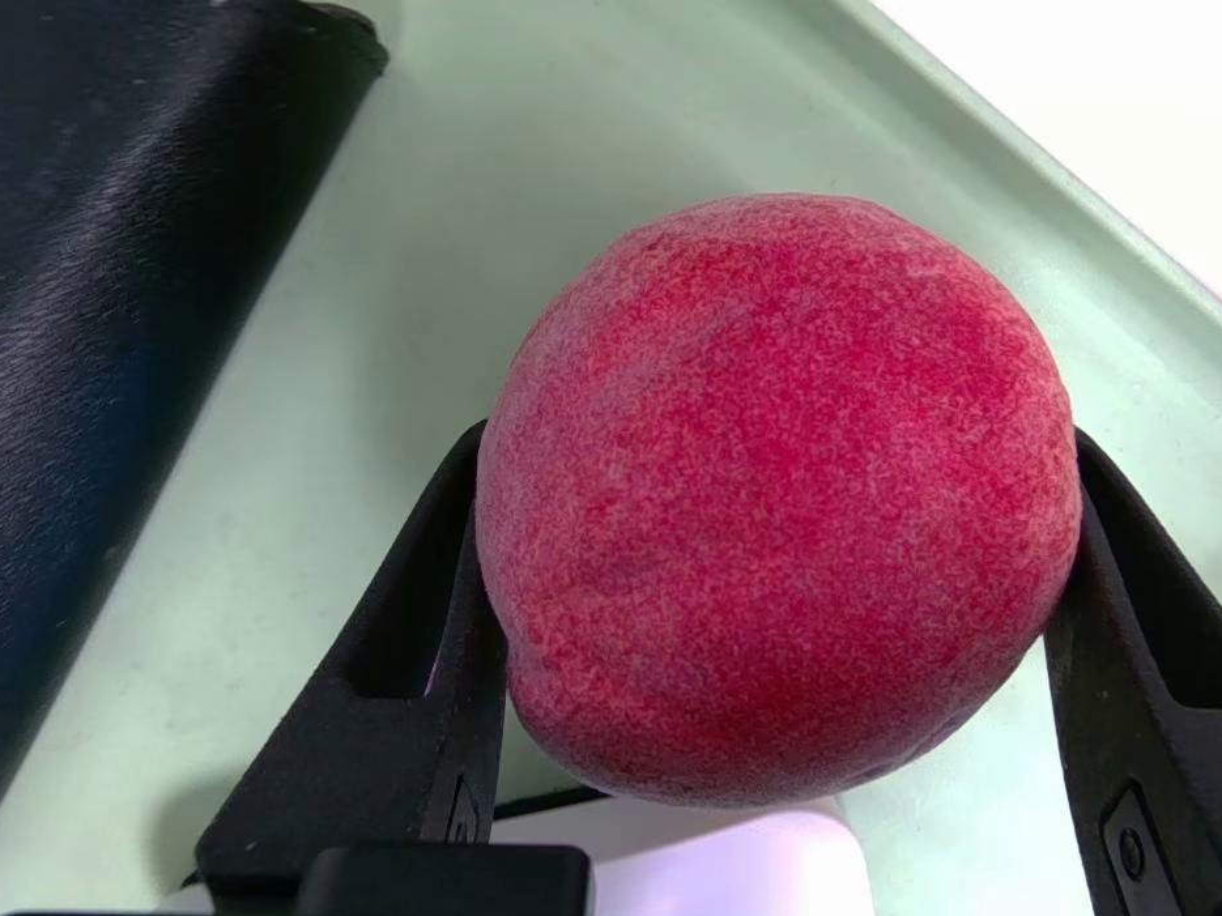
Q: Any idea how wide the red peach is? [inches] Reply in plain English.
A: 2.5 inches or so.
Q: From this vantage point, how far off is the red peach? [inches] Reply in plain English.
A: 3.1 inches, roughly.
